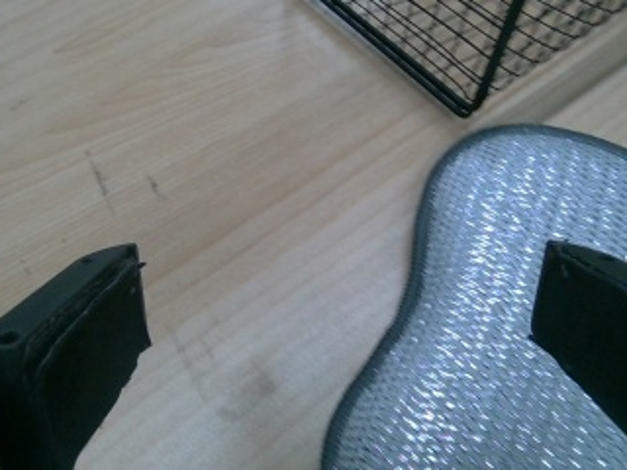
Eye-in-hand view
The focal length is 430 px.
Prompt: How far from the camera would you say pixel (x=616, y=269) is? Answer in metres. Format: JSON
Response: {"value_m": 0.077}

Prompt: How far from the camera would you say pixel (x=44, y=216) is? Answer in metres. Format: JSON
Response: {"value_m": 0.189}

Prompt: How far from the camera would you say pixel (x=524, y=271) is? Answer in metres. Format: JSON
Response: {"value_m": 0.155}

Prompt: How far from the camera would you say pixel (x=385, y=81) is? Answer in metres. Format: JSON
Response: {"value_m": 0.208}

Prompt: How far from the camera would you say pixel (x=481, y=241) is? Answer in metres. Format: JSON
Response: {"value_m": 0.159}

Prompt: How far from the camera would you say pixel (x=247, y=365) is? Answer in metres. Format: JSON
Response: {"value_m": 0.154}

